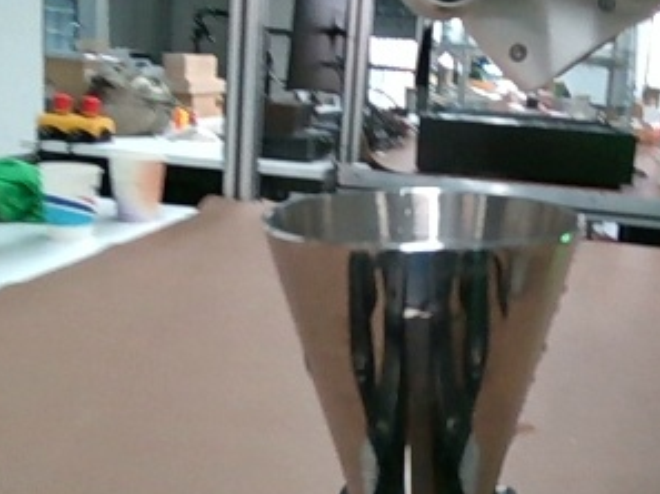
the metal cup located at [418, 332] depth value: 4.4 in
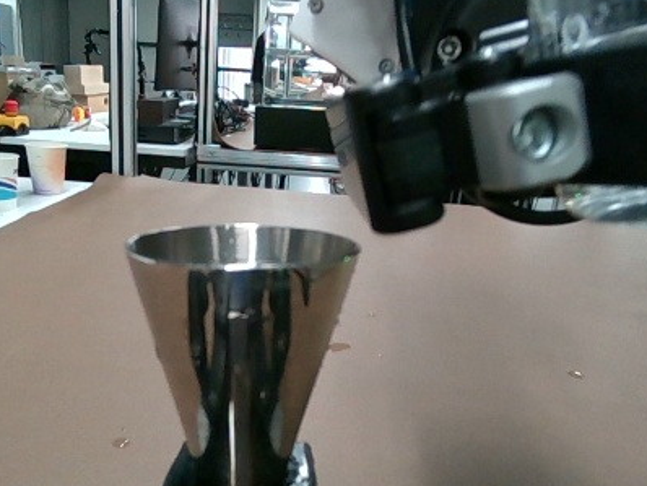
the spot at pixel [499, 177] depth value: 6.3 in
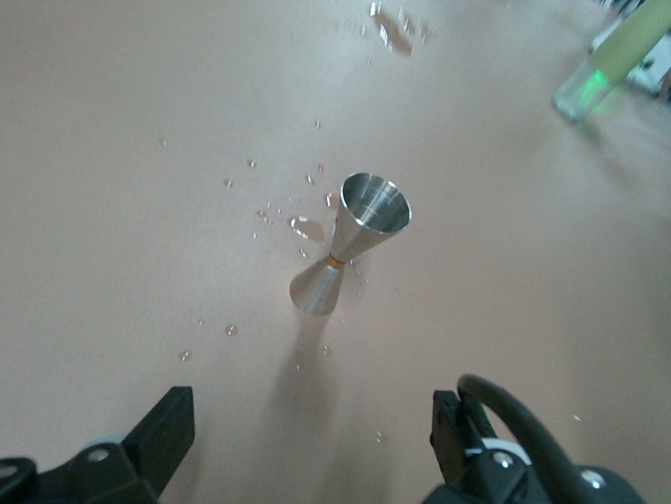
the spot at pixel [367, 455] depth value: 11.0 in
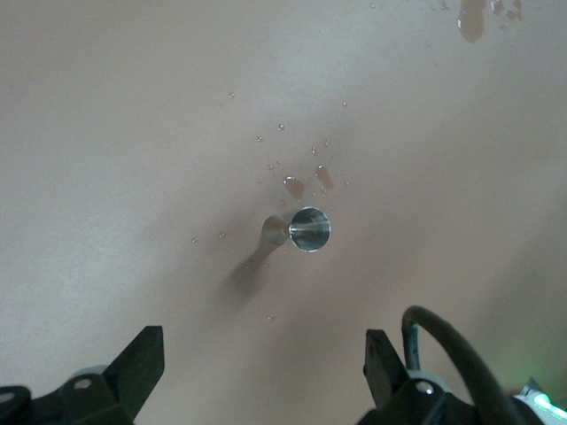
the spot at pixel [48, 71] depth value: 15.5 in
